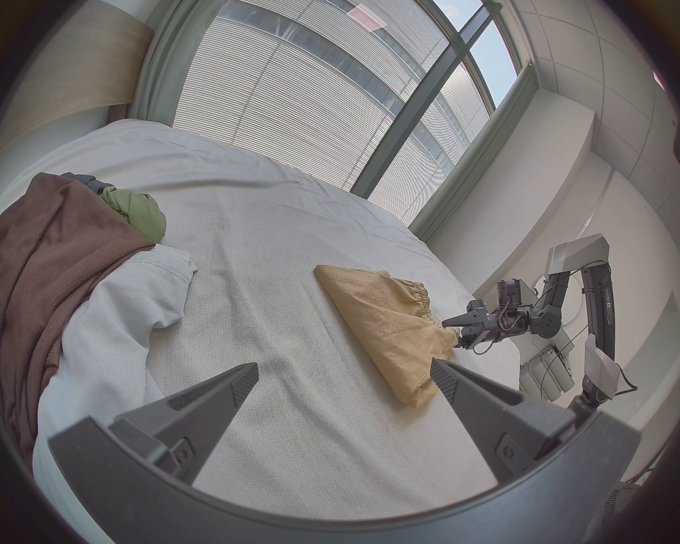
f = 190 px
what depth is the spot at <504, 319> at 30.0cm.
what depth is the spot at <248, 186> at 45.3cm.
what depth is the spot at <227, 268> at 23.6cm.
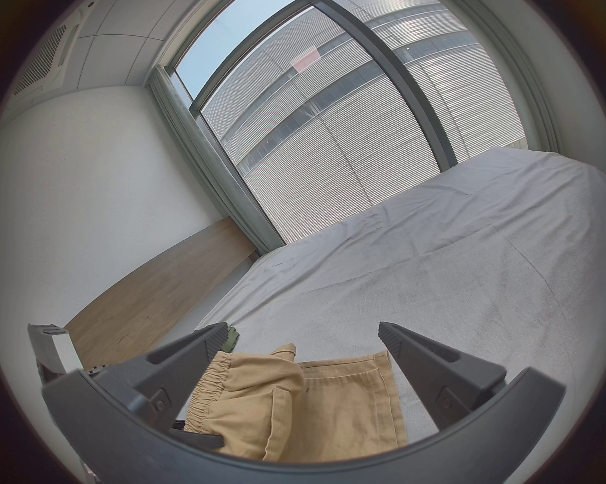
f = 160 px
what depth is the spot at <236, 183> at 122.2cm.
what depth is the spot at <429, 312> at 22.5cm.
what depth is the spot at <274, 229> at 142.5cm.
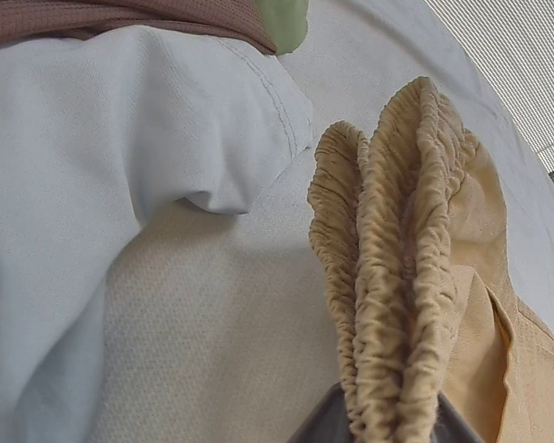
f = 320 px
what depth is the spot at <187, 147> at 11.1cm.
what depth is the spot at <223, 32> at 14.6cm.
what depth is the spot at <297, 121> at 17.3cm.
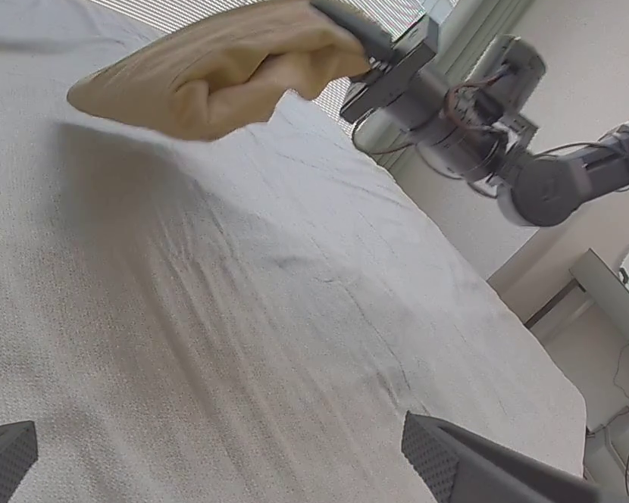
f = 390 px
what depth is the spot at <500, 307> at 101.2cm.
what depth is the spot at <116, 406> at 19.3cm.
what depth is the spot at <488, 312> at 88.4cm.
